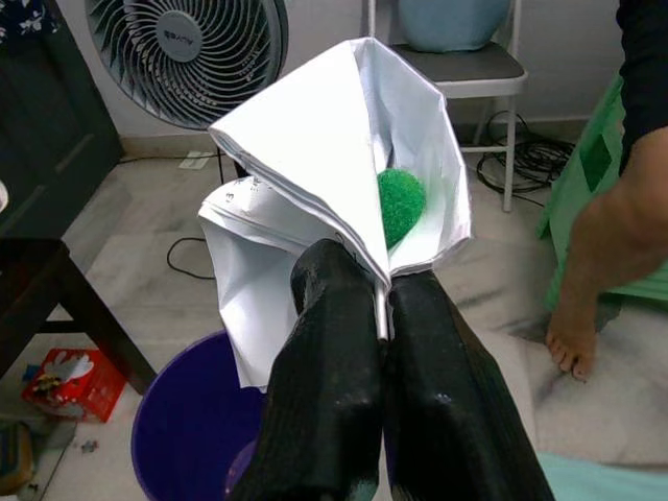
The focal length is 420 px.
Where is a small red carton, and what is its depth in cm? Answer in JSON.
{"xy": [77, 385], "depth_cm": 84.1}
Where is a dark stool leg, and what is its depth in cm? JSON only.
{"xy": [81, 302], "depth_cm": 73.0}
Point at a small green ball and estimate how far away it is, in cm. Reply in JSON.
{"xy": [400, 188], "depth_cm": 10.0}
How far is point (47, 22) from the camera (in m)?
1.147
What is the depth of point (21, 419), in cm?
89.8
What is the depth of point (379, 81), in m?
0.116
